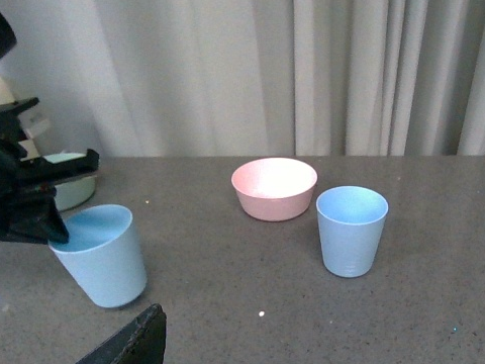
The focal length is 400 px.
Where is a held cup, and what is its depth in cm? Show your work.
Pixel: (103, 254)
Opposite edges: (77, 212), (139, 294)
Size in pixels = √((139 − 77)² + (294 − 212)²) = 103 px
Actual size ≈ 10.1 cm
Depth = focal length × actual size ÷ size in pixels = 400 × 10.1 ÷ 103 = 39.2 cm
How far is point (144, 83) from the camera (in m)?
0.687
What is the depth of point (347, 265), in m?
0.449
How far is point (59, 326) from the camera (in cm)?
40.3
